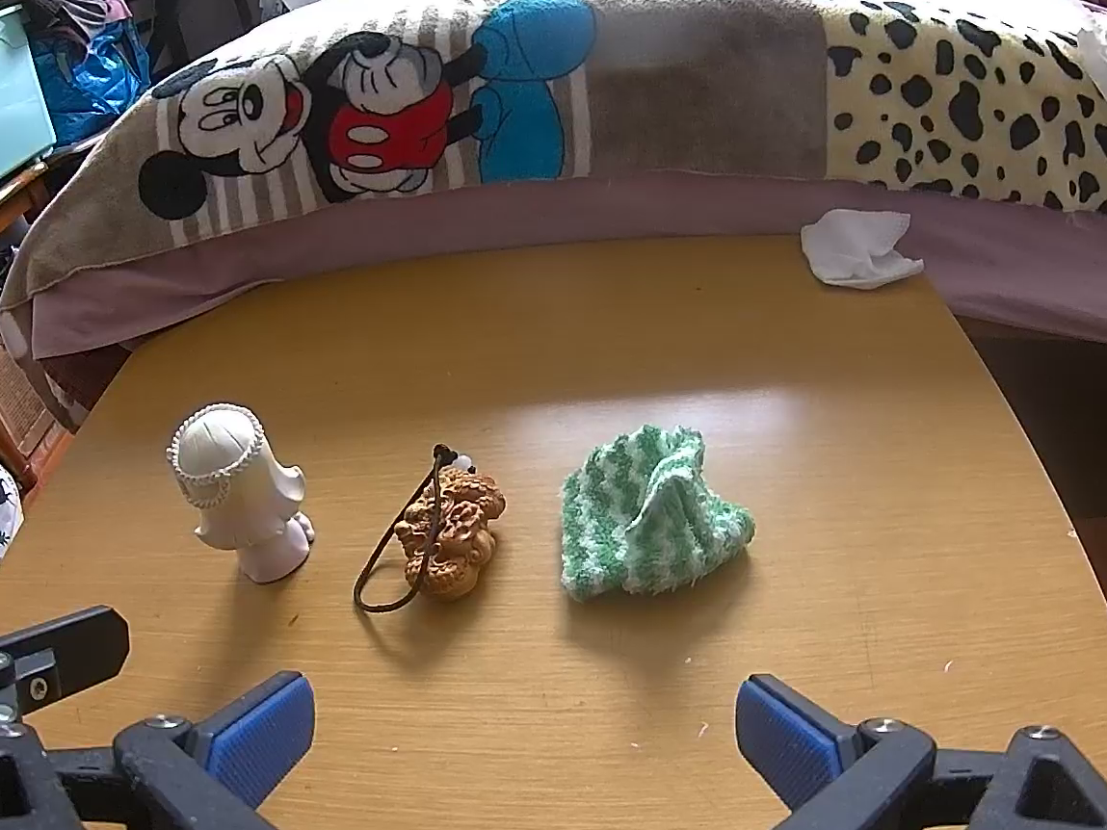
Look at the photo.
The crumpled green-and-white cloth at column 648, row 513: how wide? 70 millimetres
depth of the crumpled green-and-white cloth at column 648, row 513 277 millimetres
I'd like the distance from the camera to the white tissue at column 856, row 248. 437 millimetres
